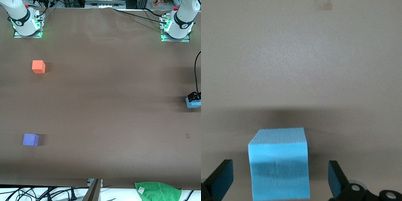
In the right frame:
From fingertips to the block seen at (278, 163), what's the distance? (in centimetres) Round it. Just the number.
2
